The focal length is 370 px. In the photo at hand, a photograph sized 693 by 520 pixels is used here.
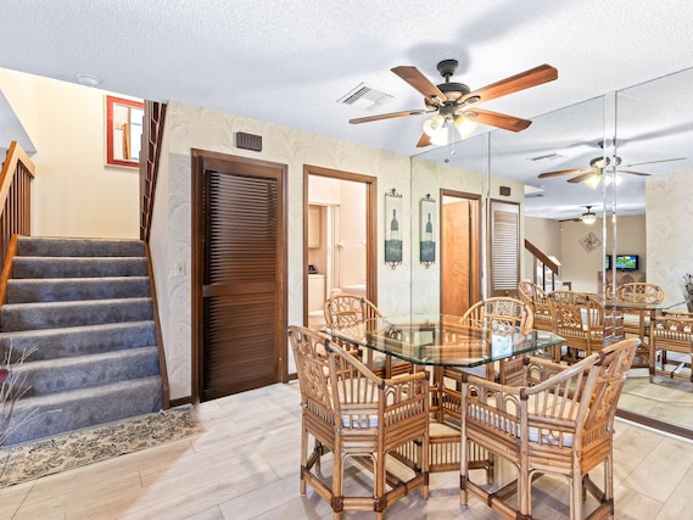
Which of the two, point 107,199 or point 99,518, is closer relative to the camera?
point 99,518

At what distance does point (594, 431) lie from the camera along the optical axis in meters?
1.58

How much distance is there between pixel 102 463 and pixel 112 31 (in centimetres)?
263

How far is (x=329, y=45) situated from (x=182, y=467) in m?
2.77

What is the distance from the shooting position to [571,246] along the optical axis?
3.58 metres

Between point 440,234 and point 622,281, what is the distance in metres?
2.24

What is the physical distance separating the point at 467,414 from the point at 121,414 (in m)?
2.60

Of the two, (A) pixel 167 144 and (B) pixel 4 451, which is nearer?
(B) pixel 4 451

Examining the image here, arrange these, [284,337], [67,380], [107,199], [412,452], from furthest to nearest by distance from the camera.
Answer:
1. [107,199]
2. [284,337]
3. [67,380]
4. [412,452]

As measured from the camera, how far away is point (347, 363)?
1.73m

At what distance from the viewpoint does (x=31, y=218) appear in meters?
4.51

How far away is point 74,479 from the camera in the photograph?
2144 mm

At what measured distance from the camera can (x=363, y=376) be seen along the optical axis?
1719 millimetres

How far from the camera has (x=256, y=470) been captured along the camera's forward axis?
2.21 metres

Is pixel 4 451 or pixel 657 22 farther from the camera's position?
pixel 4 451

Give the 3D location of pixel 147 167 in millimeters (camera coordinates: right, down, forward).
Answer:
(-2068, -966, 3839)

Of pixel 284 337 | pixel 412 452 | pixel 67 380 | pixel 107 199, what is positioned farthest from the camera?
pixel 107 199

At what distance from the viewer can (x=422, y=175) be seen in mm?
4840

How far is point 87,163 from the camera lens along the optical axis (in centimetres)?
500

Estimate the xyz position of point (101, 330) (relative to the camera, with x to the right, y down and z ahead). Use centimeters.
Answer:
(-208, 60, 314)

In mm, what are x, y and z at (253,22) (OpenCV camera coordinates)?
(-526, -1351, 2084)

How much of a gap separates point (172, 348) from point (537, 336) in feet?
9.27

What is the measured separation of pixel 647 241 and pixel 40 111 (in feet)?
22.2
